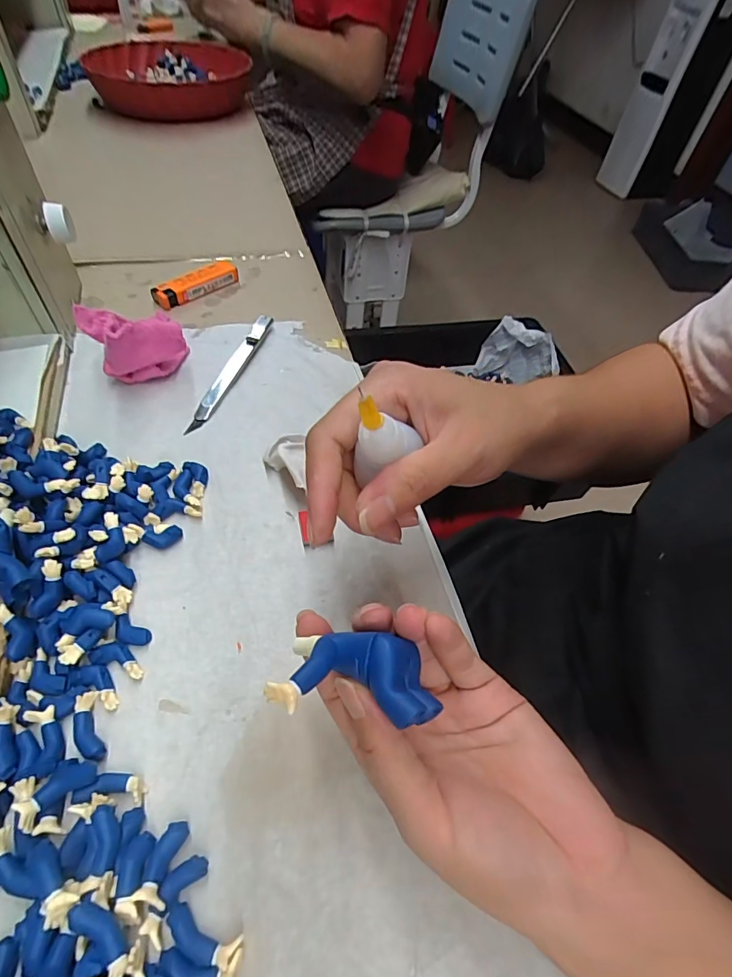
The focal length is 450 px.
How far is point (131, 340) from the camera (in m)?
0.307
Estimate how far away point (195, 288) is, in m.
0.403
